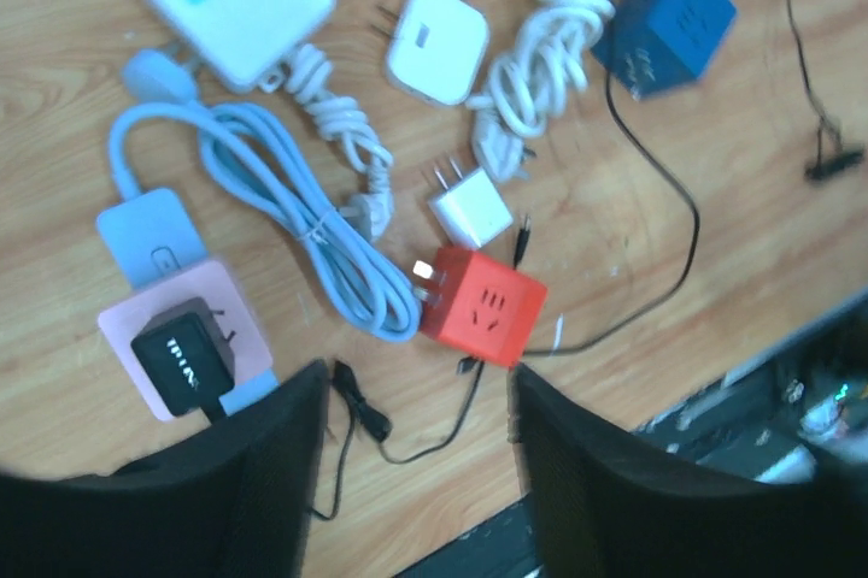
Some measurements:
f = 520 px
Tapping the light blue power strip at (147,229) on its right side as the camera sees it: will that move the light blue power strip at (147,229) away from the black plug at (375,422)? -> yes
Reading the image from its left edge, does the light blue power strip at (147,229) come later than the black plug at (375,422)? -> no
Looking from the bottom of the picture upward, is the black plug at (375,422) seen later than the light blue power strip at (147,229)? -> no
